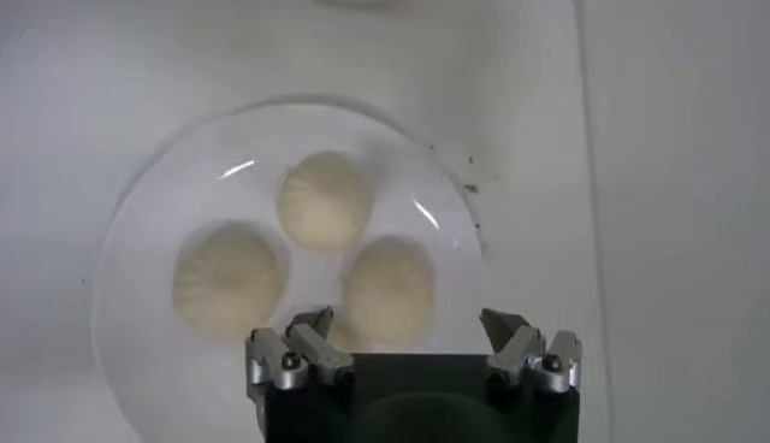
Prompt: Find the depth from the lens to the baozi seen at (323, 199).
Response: 335 millimeters

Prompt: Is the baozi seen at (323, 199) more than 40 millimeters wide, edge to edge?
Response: Yes

